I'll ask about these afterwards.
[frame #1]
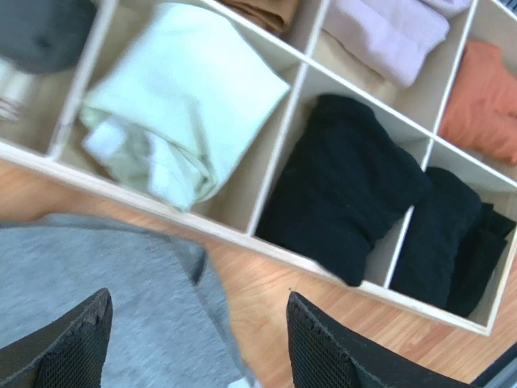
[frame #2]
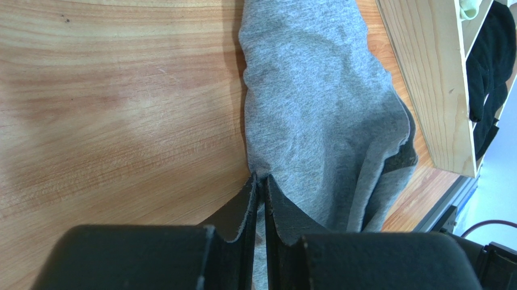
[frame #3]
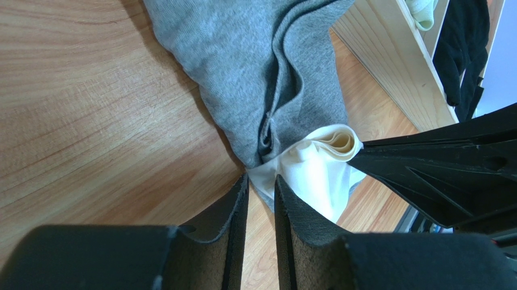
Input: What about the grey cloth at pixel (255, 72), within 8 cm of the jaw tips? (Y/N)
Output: Y
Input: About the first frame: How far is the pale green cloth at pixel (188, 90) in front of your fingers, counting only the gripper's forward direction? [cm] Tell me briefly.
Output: The pale green cloth at pixel (188, 90): 11.9 cm.
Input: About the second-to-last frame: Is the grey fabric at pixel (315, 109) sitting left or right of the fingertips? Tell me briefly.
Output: right
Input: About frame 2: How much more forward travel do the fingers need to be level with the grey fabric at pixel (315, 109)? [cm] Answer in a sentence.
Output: That'd be 4.1 cm.
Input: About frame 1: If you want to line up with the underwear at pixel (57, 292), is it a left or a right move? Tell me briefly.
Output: Confirmed: left.
